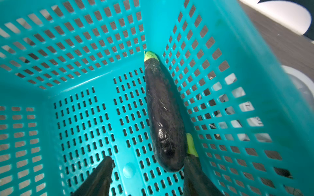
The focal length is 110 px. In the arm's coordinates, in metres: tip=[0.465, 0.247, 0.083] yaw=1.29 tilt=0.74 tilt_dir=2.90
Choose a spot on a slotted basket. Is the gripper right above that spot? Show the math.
Slotted basket: at (265, 94)
Where the gripper would land: (152, 154)
Error right in the image ≈ 0.067 m
Error up in the image ≈ 0.043 m
Image right, in the arm's axes = (cos(yaw), sin(yaw)) = (cos(1.29), sin(1.29)) = (0.277, 0.961)
Image up, in the arm's axes = (-sin(yaw), cos(yaw)) = (-0.961, 0.277)
Move = error right * image right + error up * image up = 0.067 * (0.277, 0.961) + 0.043 * (-0.961, 0.277) = (-0.023, 0.076) m
Goal = tip + move = (0.465, 0.247) + (-0.023, 0.076) = (0.442, 0.323) m
Distance to move = sqrt((-0.023)^2 + 0.076^2) = 0.079 m
Lined up (within 0.02 m)? 0.079 >= 0.02, so no
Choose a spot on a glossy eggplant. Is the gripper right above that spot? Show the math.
Glossy eggplant: at (163, 115)
Where the gripper would land: (152, 154)
Error right in the image ≈ 0.011 m
Error up in the image ≈ 0.040 m
Image right, in the arm's axes = (cos(yaw), sin(yaw)) = (cos(1.29), sin(1.29)) = (0.277, 0.961)
Image up, in the arm's axes = (-sin(yaw), cos(yaw)) = (-0.961, 0.277)
Move = error right * image right + error up * image up = 0.011 * (0.277, 0.961) + 0.040 * (-0.961, 0.277) = (-0.035, 0.022) m
Goal = tip + move = (0.465, 0.247) + (-0.035, 0.022) = (0.430, 0.269) m
Distance to move = sqrt((-0.035)^2 + 0.022^2) = 0.041 m
Lined up (within 0.02 m)? 0.041 >= 0.02, so no
